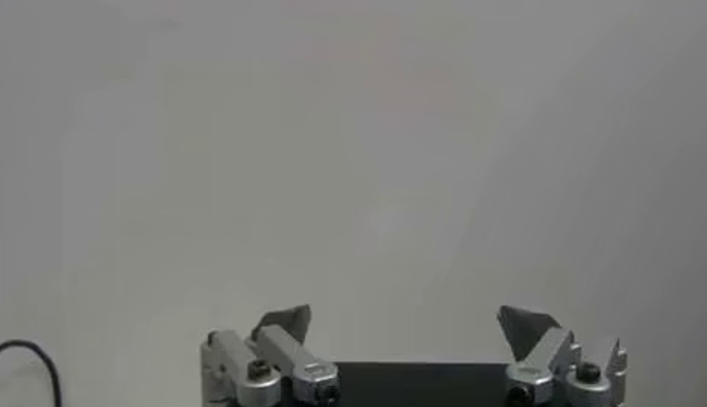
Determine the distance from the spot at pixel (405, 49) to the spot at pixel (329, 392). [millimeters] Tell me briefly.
I'd say 422 mm.
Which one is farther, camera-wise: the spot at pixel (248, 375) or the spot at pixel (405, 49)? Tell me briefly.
Probably the spot at pixel (405, 49).
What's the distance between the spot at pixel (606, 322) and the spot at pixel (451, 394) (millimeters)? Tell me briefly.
Around 426 mm.
